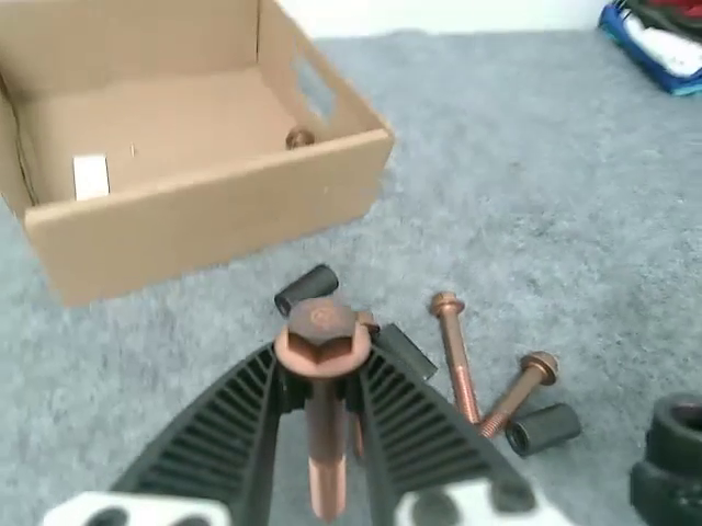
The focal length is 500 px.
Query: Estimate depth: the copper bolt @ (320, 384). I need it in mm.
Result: 113 millimeters
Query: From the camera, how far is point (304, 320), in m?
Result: 0.117 meters
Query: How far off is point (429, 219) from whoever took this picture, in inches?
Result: 10.7 inches
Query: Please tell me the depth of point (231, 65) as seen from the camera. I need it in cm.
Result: 35.6 centimeters
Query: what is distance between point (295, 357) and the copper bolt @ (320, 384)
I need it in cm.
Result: 0.8 centimeters
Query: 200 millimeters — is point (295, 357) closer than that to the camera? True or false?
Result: True
